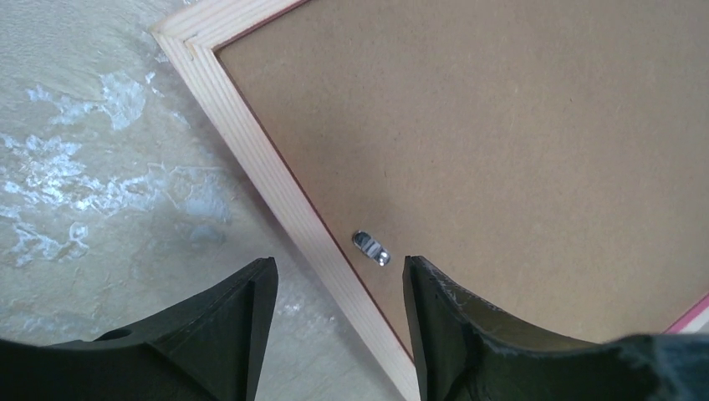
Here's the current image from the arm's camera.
quick q: pixel x=553, y=38 farther from cam than pixel x=431, y=361? Yes.
Is the separation between pixel x=573, y=235 and the camera under 40 cm? Yes.
From where this photo was taken, how far away is pixel x=49, y=123? About 12.8 cm.
